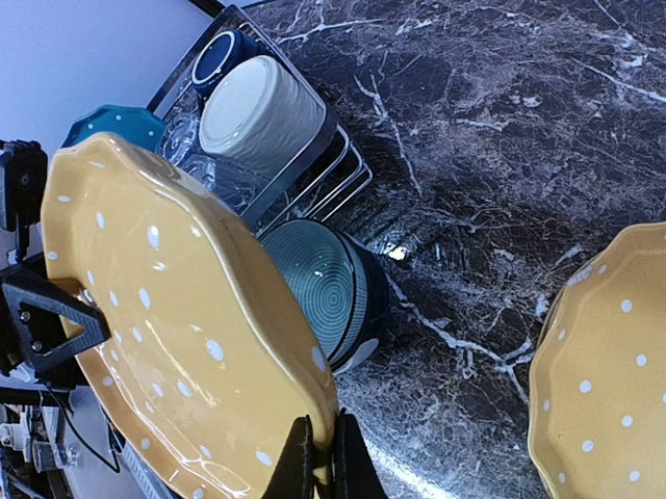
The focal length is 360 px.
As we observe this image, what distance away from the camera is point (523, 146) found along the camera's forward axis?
0.241m

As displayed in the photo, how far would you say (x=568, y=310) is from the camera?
0.168 meters

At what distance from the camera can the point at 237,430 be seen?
0.124 metres

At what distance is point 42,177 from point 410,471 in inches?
13.30

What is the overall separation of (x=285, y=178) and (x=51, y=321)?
180 millimetres

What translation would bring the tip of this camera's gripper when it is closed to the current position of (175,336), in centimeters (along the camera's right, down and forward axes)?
(-6.0, -1.7, 3.9)

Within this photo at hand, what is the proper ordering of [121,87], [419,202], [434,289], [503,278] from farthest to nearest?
[121,87], [419,202], [434,289], [503,278]

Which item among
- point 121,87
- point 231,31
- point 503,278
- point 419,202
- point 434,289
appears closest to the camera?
point 503,278

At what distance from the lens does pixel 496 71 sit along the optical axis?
264 mm

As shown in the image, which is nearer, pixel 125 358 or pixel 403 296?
pixel 125 358

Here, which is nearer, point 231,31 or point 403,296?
point 403,296

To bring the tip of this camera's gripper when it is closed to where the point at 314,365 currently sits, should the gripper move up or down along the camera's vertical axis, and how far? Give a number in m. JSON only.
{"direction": "up", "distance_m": 0.023}

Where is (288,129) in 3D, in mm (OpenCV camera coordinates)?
(-28, -100, 283)

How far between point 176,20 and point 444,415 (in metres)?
0.836

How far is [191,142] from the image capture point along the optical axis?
0.315m

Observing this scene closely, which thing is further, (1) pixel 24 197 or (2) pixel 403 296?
(2) pixel 403 296

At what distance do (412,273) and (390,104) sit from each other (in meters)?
0.168

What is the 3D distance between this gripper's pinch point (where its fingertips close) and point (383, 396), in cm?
18.8

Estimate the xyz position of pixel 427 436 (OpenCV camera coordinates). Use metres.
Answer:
(0.078, 0.139, 0.235)

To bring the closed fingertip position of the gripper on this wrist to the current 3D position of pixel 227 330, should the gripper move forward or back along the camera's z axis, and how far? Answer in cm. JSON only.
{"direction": "forward", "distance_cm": 1.8}

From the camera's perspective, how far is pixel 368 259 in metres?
0.243

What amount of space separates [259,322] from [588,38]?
34.6 cm

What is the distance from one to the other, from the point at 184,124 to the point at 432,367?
1.041 feet

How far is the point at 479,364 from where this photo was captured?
228 millimetres

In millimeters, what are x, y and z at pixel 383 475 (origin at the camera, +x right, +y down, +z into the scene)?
(48, 181, 245)

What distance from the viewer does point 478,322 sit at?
23.6 centimetres

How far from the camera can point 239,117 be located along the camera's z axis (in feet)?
0.876
